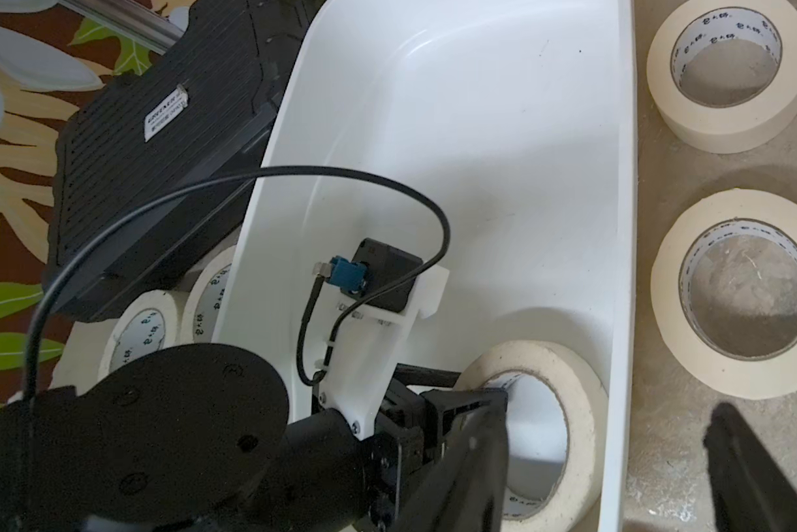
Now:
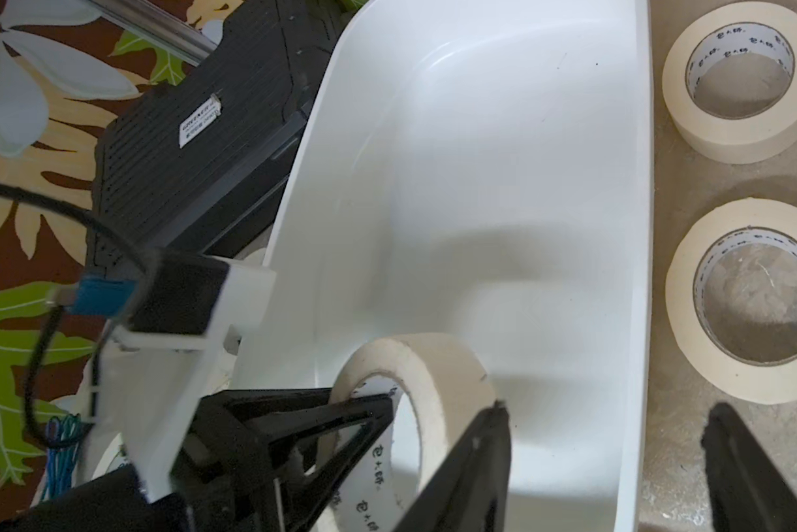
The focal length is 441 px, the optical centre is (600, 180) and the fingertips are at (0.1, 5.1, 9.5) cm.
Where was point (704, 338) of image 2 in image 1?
[690, 332]
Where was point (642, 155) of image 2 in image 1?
[625, 144]
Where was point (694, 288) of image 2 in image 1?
[680, 281]
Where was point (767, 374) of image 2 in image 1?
[754, 368]
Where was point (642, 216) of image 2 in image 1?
[624, 209]
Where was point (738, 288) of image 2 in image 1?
[725, 281]
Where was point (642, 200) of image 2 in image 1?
[624, 193]
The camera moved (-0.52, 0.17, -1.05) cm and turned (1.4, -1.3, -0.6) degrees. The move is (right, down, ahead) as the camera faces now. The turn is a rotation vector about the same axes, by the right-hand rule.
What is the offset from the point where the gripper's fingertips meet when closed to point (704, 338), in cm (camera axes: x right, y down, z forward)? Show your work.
Match in image 1: (690, 332)
Lens distortion: small
Without the rotation = (690, 332) rotated by (-1.4, 1.3, 0.6) degrees = (700, 346)
Parallax in y = 346 - 338 = 8 px, too small to triangulate
Estimated depth: about 28.0 cm
Right of the camera: about 6.6 cm
Down from the camera: about 9.4 cm
Offset = (right, down, depth) - fingertips = (6.6, 9.4, 28.0) - (0.1, 5.1, 9.5) = (6.5, 4.3, 18.5) cm
Would closing now pinch that exact spot? no
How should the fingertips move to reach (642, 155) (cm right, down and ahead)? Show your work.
Match in image 1: (625, 144)
Lens distortion: small
Without the rotation = (625, 144) rotated by (-1.4, 1.3, 0.6) degrees = (635, 155)
Parallax in x = 635 - 642 = -7 px, too small to triangulate
Estimated depth: about 27.6 cm
Right of the camera = (x - centre x) * depth / focal length = (642 - 600) * 27.6 / 441 = 2.6 cm
Down from the camera = (y - centre y) * depth / focal length = (155 - 180) * 27.6 / 441 = -1.6 cm
Offset = (right, down, depth) - fingertips = (2.6, -1.6, 27.6) - (0.1, 5.1, 9.5) = (2.5, -6.7, 18.1) cm
Would closing now pinch that exact spot? no
